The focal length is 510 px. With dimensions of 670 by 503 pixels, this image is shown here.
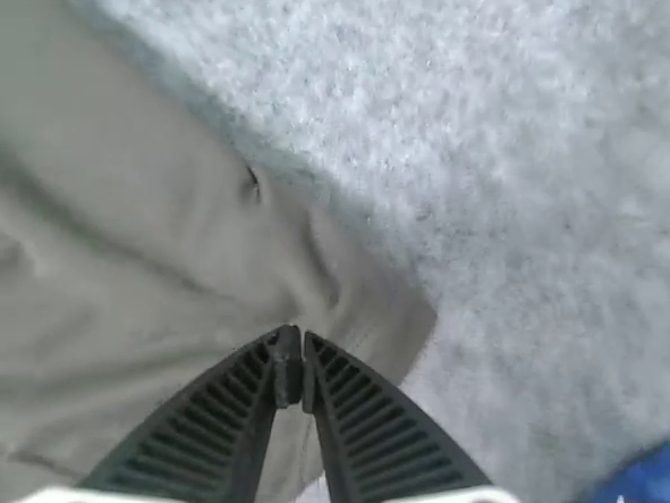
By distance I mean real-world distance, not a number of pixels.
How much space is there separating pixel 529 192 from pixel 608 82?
40 mm

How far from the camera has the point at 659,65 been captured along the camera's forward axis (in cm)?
16.0

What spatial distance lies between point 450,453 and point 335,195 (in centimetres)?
9.4

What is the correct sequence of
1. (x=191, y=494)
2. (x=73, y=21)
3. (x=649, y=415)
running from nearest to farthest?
(x=191, y=494), (x=73, y=21), (x=649, y=415)

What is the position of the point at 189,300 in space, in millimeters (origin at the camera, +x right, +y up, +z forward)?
(-45, -15, 159)

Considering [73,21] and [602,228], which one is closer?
[73,21]

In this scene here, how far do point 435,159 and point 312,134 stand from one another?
0.04 m

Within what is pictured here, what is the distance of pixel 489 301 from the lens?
0.18 meters

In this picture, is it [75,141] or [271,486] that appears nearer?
[75,141]

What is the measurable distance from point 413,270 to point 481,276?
2.4 centimetres

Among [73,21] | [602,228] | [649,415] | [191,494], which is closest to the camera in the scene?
[191,494]

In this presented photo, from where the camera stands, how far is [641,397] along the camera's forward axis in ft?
0.63

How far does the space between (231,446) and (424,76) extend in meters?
0.12

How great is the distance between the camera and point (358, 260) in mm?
162

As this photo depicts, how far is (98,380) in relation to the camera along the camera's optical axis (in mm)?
163

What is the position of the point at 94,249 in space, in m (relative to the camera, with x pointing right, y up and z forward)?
(-0.071, 0.001, 0.153)

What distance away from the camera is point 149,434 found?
0.09 metres

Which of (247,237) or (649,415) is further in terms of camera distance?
(649,415)

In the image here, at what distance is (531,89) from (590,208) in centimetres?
4.5

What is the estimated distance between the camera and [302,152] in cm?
16.0

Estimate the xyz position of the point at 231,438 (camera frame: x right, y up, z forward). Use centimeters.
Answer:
(-1.9, -3.4, 9.2)

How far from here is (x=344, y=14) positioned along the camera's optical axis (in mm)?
150

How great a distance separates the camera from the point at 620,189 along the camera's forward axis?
0.17 meters
